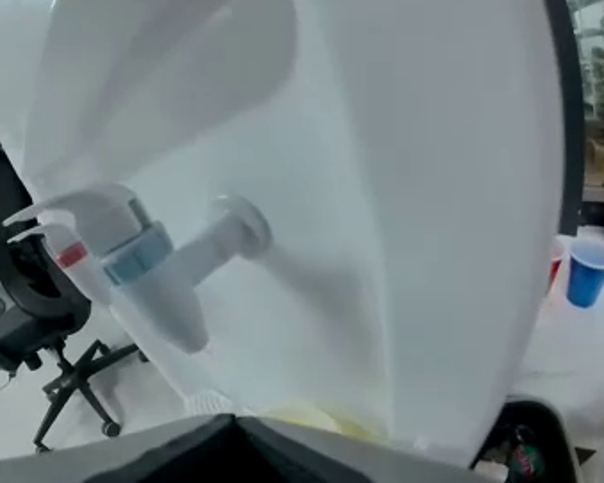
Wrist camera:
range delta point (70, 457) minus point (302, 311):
-0.077m.
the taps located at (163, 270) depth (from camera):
0.070m.
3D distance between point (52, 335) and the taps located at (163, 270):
1.012m.
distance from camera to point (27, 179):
0.149m.
